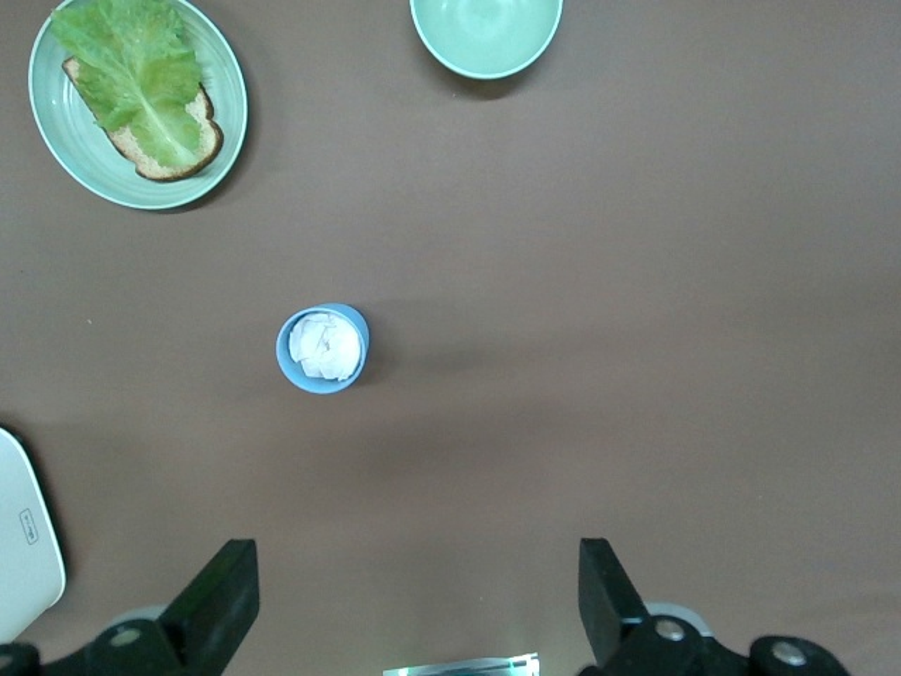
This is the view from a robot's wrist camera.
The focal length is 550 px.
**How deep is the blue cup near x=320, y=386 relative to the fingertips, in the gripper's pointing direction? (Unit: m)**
0.335m

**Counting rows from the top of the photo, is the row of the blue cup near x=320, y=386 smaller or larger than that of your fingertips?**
smaller

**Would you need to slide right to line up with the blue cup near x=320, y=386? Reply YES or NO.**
NO

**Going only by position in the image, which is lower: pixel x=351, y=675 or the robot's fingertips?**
pixel x=351, y=675

